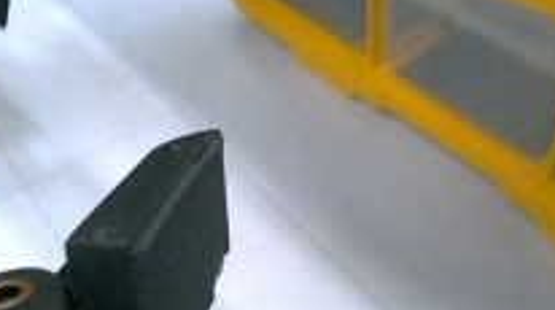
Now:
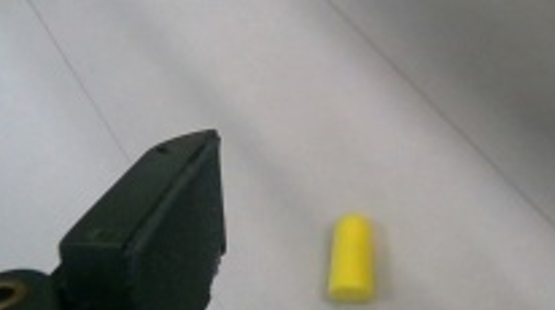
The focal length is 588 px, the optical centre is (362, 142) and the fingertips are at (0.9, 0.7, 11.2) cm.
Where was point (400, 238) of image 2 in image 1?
out of view
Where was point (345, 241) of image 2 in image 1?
out of view
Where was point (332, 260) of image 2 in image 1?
out of view
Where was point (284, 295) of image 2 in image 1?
out of view
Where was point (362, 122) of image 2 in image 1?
[289, 282]
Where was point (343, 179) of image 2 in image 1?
out of view
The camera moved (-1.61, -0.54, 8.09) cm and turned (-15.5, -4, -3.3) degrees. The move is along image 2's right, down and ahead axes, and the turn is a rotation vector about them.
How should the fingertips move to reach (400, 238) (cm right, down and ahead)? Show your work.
Match in image 1: out of view, so can't triangulate
Estimated depth ≈ 17.6 cm
Right of the camera = (x - centre x) · depth / focal length = (400 - 362) · 17.6 / 588 = 1.1 cm
Down from the camera = (y - centre y) · depth / focal length = (238 - 142) · 17.6 / 588 = 2.9 cm
From the fingertips = (right, down, depth) - fingertips = (1.1, 2.9, 17.6) - (0.9, 0.7, 11.2) = (0.2, 2.2, 6.4) cm
Is that point where the fingertips would close? no
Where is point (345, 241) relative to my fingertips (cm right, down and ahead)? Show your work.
Match in image 1: out of view, so can't triangulate
Estimated depth ≈ 16.5 cm
Right of the camera = (x - centre x) · depth / focal length = (345 - 362) · 16.5 / 588 = -0.5 cm
Down from the camera = (y - centre y) · depth / focal length = (241 - 142) · 16.5 / 588 = 2.8 cm
From the fingertips = (right, down, depth) - fingertips = (-0.5, 2.8, 16.5) - (0.9, 0.7, 11.2) = (-1.4, 2.1, 5.3) cm
Is that point where the fingertips would close? no
